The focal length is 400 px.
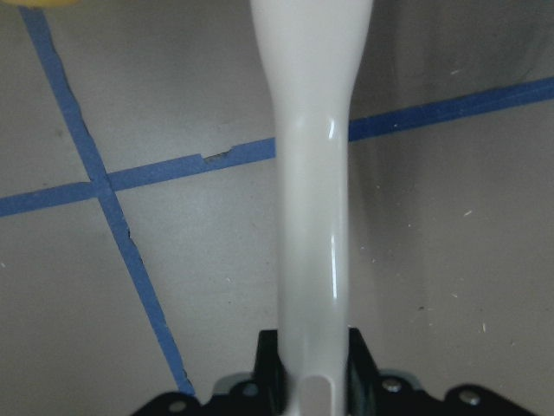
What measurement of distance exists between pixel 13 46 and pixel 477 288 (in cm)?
26.2

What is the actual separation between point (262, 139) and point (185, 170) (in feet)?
0.14

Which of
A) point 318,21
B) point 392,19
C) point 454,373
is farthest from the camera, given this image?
point 454,373

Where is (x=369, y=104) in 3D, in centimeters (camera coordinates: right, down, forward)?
(4.2, -4.8, 18.5)

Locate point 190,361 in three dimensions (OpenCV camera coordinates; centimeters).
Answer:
(-5.5, 9.5, 25.1)

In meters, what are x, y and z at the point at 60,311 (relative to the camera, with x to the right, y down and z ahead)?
(-0.130, 0.061, 0.239)

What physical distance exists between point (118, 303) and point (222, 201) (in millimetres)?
92

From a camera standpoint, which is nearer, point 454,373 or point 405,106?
point 405,106

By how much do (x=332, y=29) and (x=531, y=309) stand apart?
207 millimetres

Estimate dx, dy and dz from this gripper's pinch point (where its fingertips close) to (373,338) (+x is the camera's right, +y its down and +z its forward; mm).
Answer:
(45, 19, 79)

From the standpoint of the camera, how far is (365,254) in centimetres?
21.7

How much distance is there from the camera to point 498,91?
7.14 inches

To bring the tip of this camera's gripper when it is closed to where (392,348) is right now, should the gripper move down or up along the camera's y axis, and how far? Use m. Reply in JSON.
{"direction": "down", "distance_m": 0.026}

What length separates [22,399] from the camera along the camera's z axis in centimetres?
27.0

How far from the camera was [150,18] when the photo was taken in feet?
0.57

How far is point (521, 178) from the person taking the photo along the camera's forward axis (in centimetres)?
19.7

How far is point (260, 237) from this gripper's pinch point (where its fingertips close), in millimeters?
72

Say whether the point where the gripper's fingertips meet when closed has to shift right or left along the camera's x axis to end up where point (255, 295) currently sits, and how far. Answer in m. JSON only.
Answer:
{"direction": "left", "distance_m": 0.025}

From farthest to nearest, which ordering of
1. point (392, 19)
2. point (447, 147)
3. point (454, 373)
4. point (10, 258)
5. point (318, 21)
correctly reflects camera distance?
point (454, 373) > point (10, 258) > point (447, 147) > point (392, 19) > point (318, 21)

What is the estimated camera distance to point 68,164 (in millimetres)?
202

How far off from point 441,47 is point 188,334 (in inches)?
8.03

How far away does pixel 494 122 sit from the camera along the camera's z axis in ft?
0.61

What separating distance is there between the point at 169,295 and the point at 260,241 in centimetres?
6.4

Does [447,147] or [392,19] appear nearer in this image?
[392,19]

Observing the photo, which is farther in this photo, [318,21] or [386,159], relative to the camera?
[386,159]

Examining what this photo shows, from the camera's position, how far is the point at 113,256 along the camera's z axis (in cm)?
22.2

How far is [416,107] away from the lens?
0.608ft
